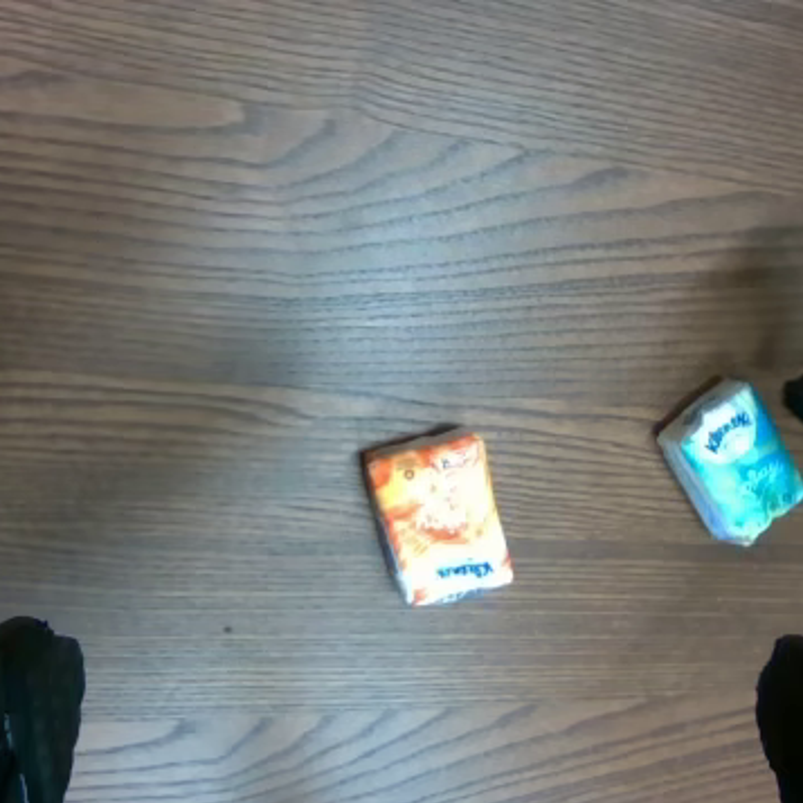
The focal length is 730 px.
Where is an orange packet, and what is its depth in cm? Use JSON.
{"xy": [428, 473], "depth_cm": 32.5}
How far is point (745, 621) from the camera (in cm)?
41.9
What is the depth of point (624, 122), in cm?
35.5
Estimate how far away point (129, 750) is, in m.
0.341
